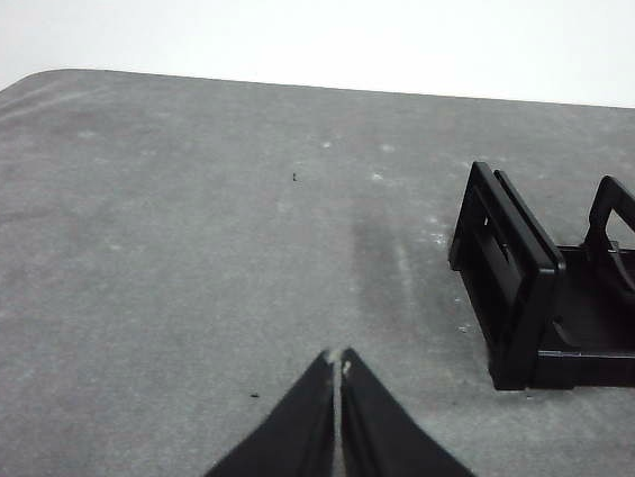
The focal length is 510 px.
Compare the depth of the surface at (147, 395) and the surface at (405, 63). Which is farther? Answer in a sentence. Checking the surface at (147, 395) against the surface at (405, 63), the farther from the camera turns out to be the surface at (405, 63).
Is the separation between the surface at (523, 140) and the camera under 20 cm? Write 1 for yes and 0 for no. 0
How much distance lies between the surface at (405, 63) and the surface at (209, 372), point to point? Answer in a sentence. The direct distance between the surface at (405, 63) and the surface at (209, 372) works out to 54.5 cm.
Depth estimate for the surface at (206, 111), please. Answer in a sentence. From where the picture was taken, the surface at (206, 111) is about 59.8 cm away.
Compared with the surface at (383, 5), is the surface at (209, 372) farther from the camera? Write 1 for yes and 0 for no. 0
